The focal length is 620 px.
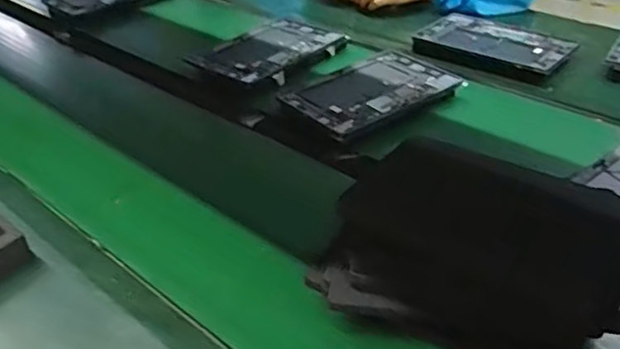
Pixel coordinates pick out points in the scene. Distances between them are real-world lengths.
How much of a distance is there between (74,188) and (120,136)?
1.842ft

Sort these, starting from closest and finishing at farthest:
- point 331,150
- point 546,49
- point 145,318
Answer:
point 145,318, point 331,150, point 546,49

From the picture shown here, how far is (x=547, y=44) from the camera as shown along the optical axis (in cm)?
116.2

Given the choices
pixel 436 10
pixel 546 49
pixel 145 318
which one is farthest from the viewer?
pixel 436 10

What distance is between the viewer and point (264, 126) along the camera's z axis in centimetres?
98.9

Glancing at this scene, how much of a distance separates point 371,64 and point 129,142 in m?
0.62

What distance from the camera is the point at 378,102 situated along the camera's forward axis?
0.99 metres

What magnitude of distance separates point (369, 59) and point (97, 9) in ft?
2.44

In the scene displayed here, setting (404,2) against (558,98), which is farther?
(404,2)

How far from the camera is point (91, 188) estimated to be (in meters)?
0.87

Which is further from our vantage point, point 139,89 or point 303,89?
point 139,89

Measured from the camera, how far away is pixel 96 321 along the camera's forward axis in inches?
25.18

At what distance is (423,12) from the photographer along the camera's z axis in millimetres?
1390

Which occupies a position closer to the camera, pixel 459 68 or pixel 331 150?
pixel 331 150

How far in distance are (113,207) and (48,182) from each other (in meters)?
0.14

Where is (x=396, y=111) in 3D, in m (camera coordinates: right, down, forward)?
(0.135, -0.099, 0.964)

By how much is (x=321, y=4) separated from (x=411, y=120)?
2.387 feet

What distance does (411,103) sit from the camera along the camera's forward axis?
99.3 cm

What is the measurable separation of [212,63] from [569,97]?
0.65 m

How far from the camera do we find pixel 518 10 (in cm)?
136.9

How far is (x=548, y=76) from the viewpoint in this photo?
1.06 m

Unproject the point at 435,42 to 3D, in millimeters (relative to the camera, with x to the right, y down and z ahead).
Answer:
(239, -251, 1177)

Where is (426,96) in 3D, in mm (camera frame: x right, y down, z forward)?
(189, -127, 1006)
